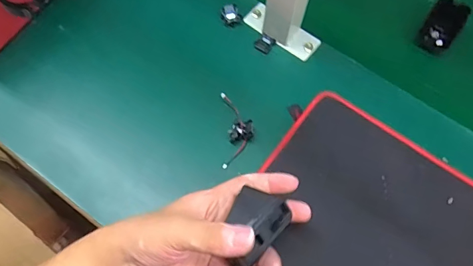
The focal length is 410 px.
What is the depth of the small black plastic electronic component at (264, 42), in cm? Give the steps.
Edges: (269, 36), (259, 51)
Real span ≈ 2.3 cm
Apparent span = √((269 - 259)² + (51 - 36)²) = 18 px
Distance = focal length · real span / apparent span = 410 · 2.3 / 18 = 52.4 cm
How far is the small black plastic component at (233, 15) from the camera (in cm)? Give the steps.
Edges: (225, 4), (236, 26)
Real span ≈ 3.1 cm
Apparent span = √((236 - 225)² + (26 - 4)²) = 25 px
Distance = focal length · real span / apparent span = 410 · 3.1 / 25 = 50.8 cm
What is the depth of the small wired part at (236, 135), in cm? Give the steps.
Edges: (224, 92), (225, 169)
Real span ≈ 8.9 cm
Apparent span = √((225 - 224)² + (169 - 92)²) = 77 px
Distance = focal length · real span / apparent span = 410 · 8.9 / 77 = 47.4 cm
